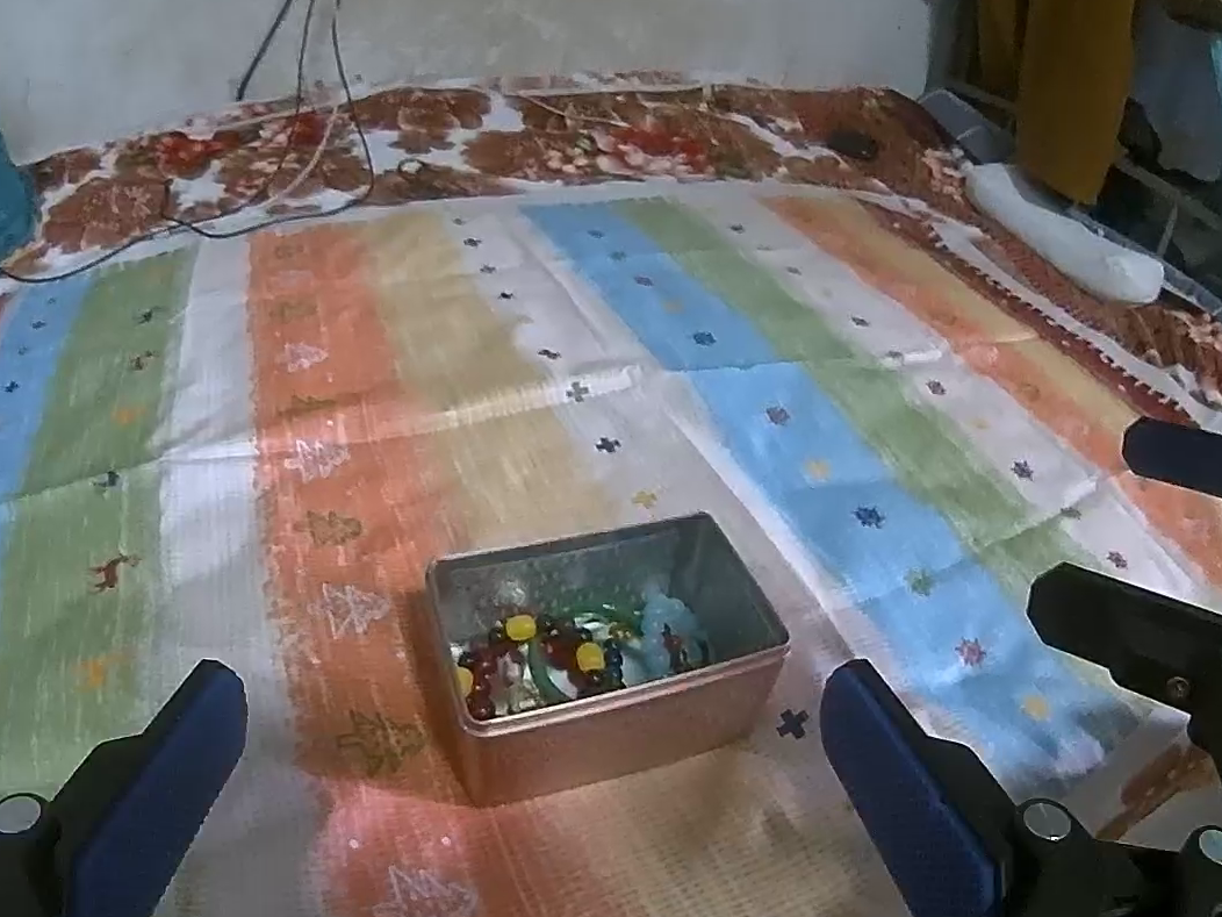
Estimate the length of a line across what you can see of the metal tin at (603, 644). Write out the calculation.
Physical span ≈ 11.0 cm
Endpoints: (583, 534), (628, 772)
Span in pixels = sqrt((628 - 583)^2 + (772 - 534)^2) = 242 px
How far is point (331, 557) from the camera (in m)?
0.39
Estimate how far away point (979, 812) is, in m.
0.07
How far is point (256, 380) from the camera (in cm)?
51.7
